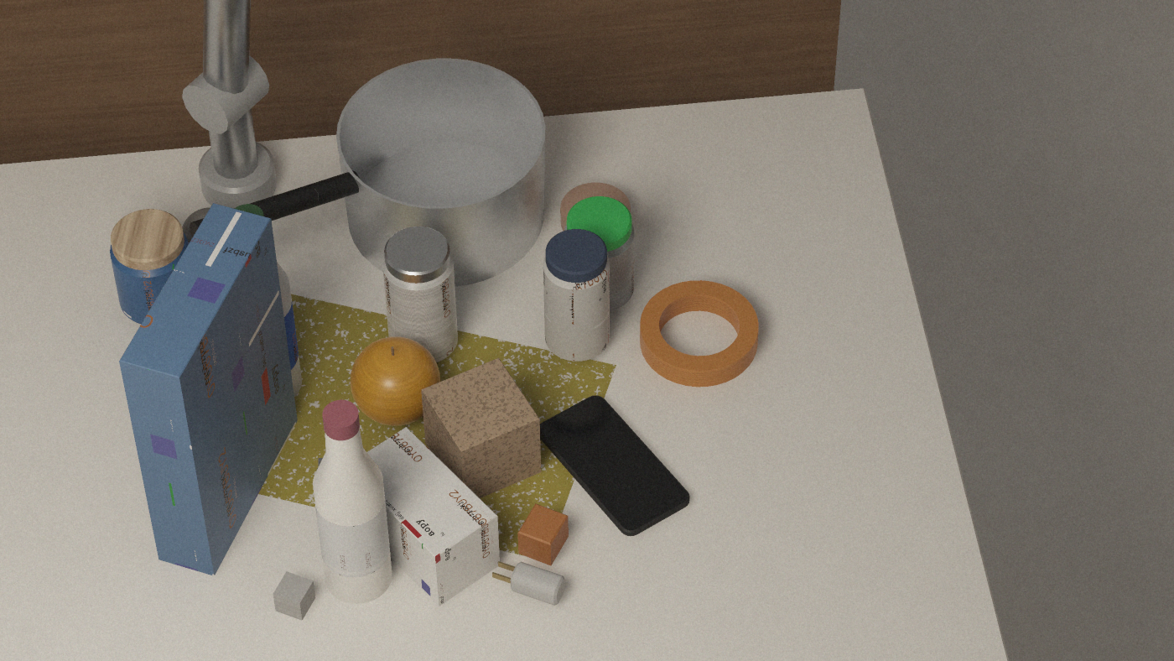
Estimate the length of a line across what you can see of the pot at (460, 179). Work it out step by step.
Actual size ≈ 21.8 cm
Opposite edges: (338, 123), (543, 218)
Size in pixels = √((543 - 338)² + (218 - 123)²) = 226 px
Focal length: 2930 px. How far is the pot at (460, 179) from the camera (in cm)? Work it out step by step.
Depth = focal length · actual size / size in pixels = 2930 · 21.8 / 226 = 282.6 cm
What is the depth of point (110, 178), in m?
2.918
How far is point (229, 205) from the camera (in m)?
2.874
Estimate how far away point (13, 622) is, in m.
2.572
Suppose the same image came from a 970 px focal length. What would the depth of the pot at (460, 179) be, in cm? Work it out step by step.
Depth = focal length · actual size / size in pixels = 970 · 21.8 / 226 = 93.6 cm
